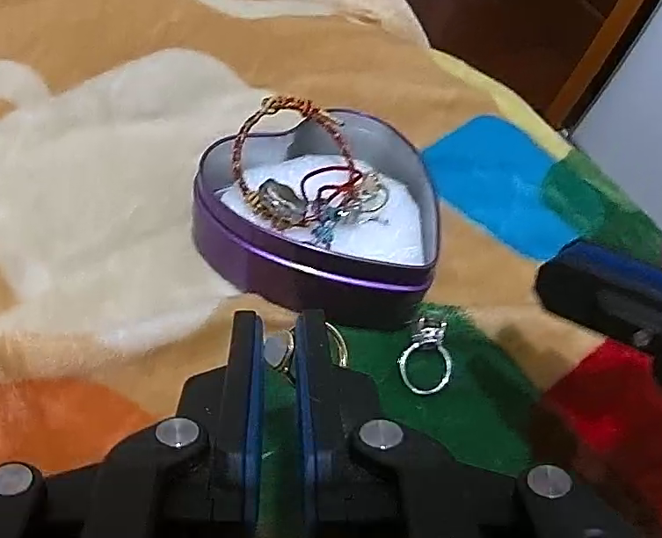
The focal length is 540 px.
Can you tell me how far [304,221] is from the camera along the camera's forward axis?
21.3cm

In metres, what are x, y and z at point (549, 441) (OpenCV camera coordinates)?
(0.089, 0.072, 0.201)

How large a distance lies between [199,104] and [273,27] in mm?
85

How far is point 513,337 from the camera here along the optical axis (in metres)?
0.220

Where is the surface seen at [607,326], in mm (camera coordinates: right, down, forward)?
(77, 18, 136)

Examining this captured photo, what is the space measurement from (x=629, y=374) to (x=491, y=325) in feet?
0.248

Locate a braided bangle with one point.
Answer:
(293, 136)

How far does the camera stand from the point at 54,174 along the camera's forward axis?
213 mm

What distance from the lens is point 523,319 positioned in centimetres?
22.5

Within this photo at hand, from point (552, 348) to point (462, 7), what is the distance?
1.887 metres

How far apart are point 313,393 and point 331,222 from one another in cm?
12.5

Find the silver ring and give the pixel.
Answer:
(427, 360)

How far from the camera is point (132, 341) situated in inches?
7.02

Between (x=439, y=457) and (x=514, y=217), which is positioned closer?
(x=439, y=457)

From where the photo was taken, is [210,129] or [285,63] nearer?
[210,129]

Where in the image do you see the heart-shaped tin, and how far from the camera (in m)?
(315, 261), 0.191 m

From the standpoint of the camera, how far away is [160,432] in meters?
0.082

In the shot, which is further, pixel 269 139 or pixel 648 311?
pixel 269 139

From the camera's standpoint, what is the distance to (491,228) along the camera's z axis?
26.3cm

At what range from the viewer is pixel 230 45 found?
28.8cm
